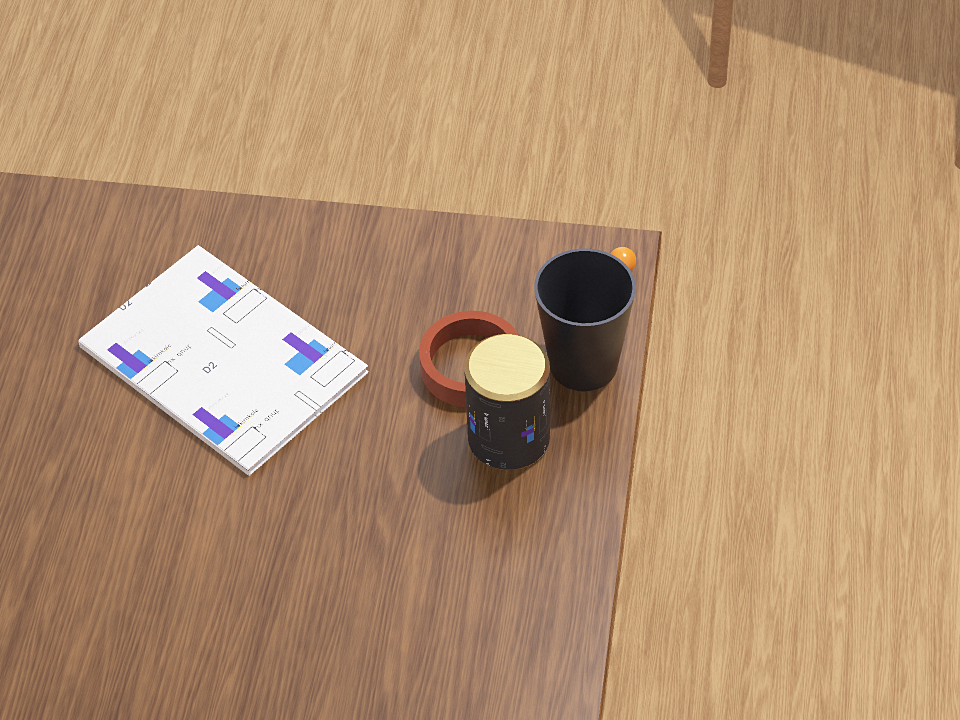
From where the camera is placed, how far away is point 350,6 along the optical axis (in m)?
3.39

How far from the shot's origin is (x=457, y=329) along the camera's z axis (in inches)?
81.73

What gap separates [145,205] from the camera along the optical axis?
2198 millimetres

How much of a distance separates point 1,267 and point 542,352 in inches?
22.41

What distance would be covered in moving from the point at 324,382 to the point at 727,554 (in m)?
0.87

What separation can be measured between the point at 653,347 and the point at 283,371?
99.8cm

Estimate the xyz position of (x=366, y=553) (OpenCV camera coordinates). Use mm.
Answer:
(-99, 169, 1937)

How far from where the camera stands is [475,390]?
1.91 m

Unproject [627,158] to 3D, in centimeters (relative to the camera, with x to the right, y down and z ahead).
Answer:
(21.1, -28.8, 317.5)

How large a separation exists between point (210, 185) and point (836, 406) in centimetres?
94.1

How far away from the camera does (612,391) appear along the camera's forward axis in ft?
6.69

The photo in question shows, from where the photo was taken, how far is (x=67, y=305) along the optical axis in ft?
6.96

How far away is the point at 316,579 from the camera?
1922 mm

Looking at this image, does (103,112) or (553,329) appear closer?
(553,329)

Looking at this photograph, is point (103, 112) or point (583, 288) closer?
point (583, 288)

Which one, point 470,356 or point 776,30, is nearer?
point 470,356

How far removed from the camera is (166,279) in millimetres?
2124
